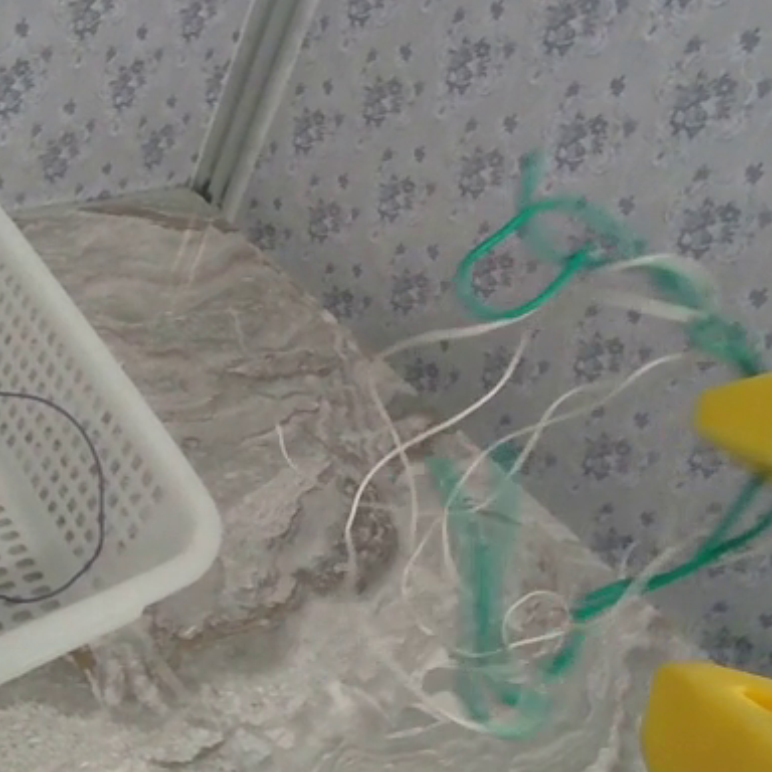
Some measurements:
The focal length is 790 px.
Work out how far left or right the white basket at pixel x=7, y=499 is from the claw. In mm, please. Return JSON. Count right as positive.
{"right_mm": -156}
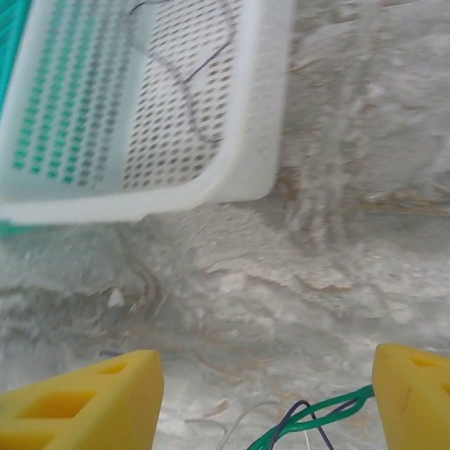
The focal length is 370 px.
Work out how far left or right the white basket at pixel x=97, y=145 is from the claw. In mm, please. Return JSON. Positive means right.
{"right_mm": -160}
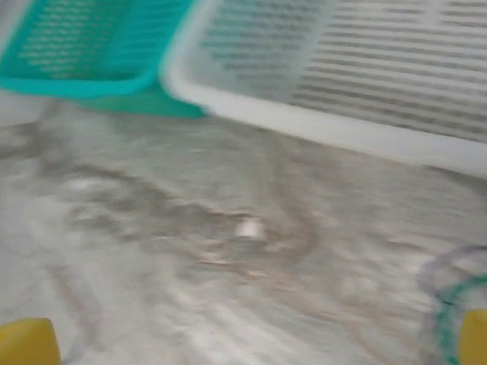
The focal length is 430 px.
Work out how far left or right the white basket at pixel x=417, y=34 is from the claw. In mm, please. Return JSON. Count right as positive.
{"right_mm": 131}
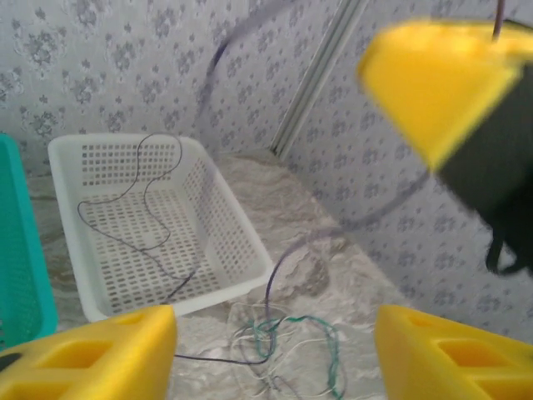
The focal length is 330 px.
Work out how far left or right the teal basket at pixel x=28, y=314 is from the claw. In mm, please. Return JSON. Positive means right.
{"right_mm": -279}
